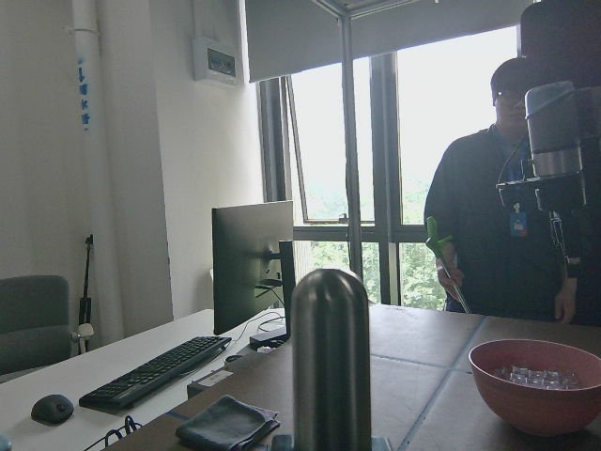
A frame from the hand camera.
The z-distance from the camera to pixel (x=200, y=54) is 254.4 cm.
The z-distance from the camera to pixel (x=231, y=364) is 106.8 cm.
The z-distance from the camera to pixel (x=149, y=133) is 234.9 cm.
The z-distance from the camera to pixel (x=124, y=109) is 240.7 cm.
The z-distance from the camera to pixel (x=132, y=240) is 250.1 cm.
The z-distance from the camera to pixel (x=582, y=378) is 69.7 cm.
